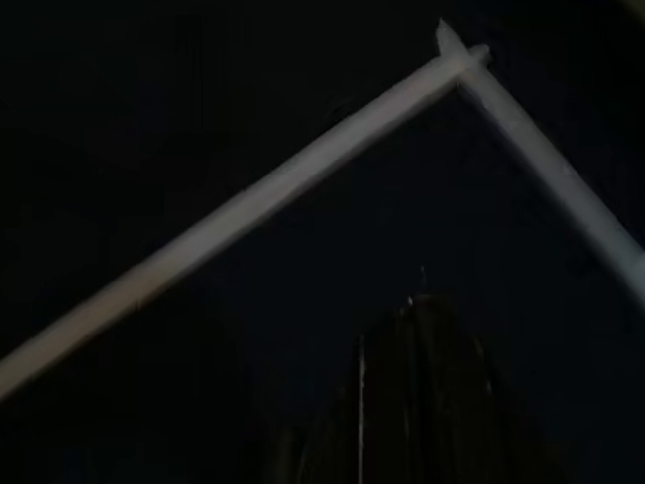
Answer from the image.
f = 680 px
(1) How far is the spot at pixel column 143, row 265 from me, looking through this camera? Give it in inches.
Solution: 26.4 inches
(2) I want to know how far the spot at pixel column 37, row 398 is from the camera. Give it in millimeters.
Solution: 659 millimeters
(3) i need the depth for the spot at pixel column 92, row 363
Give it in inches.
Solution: 25.9 inches
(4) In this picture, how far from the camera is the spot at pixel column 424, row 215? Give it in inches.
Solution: 25.4 inches
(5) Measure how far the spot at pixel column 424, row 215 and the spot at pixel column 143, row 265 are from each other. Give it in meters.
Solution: 0.278 meters
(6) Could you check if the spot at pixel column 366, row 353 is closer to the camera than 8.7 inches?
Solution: yep
